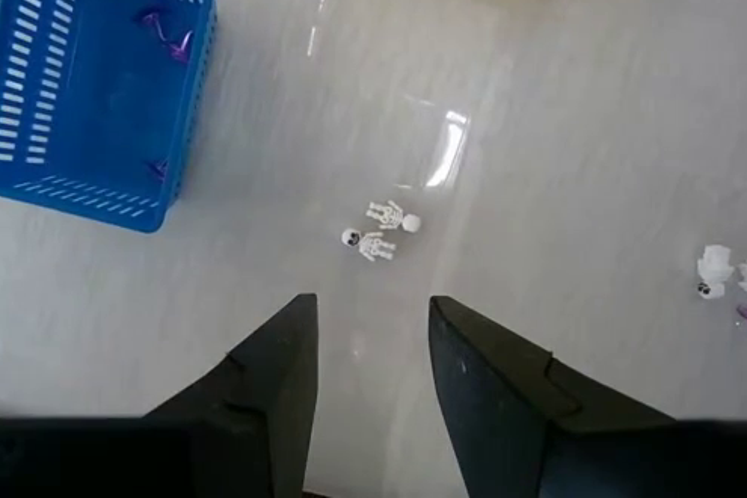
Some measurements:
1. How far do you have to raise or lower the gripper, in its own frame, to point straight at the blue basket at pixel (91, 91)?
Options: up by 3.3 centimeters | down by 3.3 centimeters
up by 3.3 centimeters
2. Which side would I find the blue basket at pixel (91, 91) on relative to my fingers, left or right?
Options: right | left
left
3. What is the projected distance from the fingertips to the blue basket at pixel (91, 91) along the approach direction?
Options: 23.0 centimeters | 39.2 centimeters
23.0 centimeters
